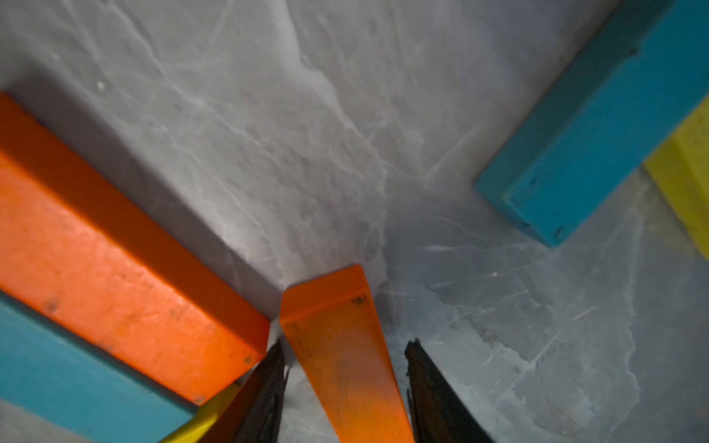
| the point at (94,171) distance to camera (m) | 0.066 |
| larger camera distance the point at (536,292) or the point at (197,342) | point at (536,292) |
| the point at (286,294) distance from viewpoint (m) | 0.086 |
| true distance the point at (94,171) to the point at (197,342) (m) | 0.053 |
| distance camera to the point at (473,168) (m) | 0.081 |
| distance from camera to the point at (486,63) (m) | 0.071 |
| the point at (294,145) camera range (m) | 0.072 |
